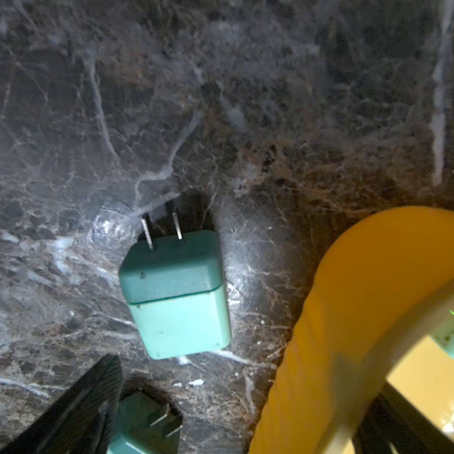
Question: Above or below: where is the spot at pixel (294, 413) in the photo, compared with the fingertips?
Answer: Below

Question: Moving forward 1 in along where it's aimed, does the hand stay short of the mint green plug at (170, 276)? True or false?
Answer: False

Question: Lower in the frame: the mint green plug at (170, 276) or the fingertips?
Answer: The fingertips

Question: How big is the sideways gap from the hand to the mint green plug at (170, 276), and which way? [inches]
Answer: 0.9 to the left

